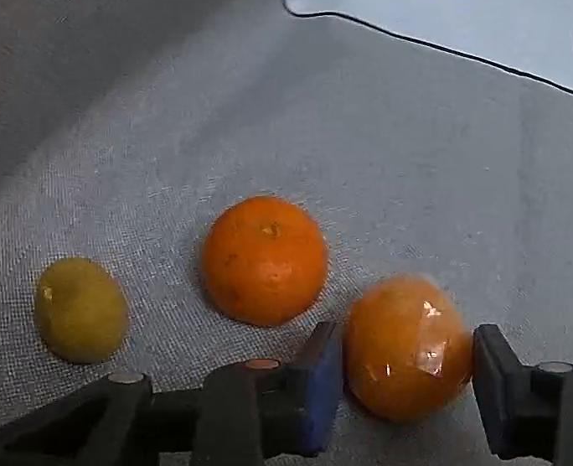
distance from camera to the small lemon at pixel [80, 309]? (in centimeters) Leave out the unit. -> 16
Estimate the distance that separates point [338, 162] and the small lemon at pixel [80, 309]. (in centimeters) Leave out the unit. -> 13
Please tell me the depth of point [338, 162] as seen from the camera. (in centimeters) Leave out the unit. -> 25
